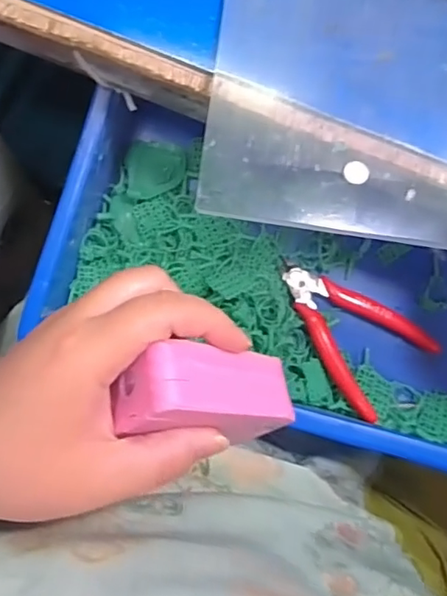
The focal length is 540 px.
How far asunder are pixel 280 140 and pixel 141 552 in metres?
0.196

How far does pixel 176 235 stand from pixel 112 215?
0.166ft

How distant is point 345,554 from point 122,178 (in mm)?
270

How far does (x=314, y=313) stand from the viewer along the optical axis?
412 millimetres

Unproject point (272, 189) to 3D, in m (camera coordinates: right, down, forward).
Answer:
(0.025, -0.056, 0.276)

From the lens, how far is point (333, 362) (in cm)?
40.8

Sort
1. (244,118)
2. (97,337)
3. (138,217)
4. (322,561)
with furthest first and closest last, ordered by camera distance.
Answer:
(138,217), (322,561), (244,118), (97,337)

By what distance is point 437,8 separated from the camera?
294 millimetres

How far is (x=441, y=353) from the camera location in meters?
0.421

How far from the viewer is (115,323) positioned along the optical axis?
0.209m

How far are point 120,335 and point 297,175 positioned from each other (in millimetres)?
128

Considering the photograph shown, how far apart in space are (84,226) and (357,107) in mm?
203

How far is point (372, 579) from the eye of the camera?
0.301 meters

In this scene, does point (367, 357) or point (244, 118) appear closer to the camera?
point (244, 118)

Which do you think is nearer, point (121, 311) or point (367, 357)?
point (121, 311)

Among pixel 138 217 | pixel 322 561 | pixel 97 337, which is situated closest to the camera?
pixel 97 337

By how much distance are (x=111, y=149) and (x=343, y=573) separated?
28.5cm

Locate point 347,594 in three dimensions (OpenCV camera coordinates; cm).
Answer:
(5.6, 13.5, 29.4)

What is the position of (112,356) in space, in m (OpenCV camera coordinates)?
(-0.042, 0.021, 0.208)

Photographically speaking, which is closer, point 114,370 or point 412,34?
point 114,370

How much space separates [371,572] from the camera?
11.93 inches

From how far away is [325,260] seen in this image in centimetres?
41.7

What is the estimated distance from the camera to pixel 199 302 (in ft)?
0.728
